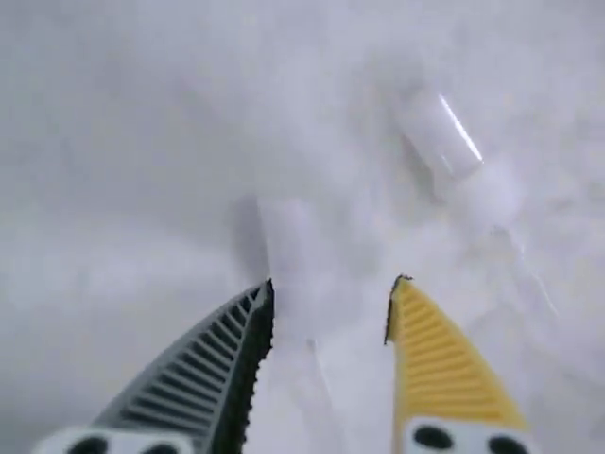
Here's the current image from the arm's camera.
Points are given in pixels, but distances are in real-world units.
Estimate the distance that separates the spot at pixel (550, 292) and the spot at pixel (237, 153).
about 4.7 in
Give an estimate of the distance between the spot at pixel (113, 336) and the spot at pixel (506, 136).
about 5.8 in
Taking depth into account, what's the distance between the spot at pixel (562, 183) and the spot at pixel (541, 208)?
about 0.4 in
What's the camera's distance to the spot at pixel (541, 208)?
about 5.7 in
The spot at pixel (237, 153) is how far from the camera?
about 5.3 in
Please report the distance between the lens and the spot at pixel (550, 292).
about 6.0 in
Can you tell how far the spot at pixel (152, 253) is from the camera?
about 5.5 in
